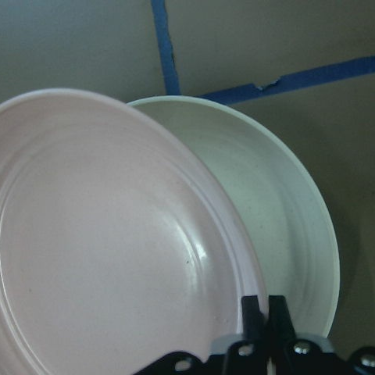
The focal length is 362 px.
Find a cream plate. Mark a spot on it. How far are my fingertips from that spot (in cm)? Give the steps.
Where the fingertips would meet: pixel (263, 318), depth: about 16.0 cm
Cream plate: pixel (279, 211), depth: about 21.7 cm
Ahead = object depth - fingertip depth = 21.7 - 16.0 = 5.7 cm
Right of the fingertips: about 1.5 cm
Down from the fingertips: about -4.4 cm
Distance = sqrt(ahead^2 + right^2 + down^2) = sqrt(5.7^2 + 1.5^2 + (-4.4)^2) = 7.4 cm
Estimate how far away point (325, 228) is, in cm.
20.1
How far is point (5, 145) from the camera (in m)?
0.19
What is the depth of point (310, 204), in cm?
20.4
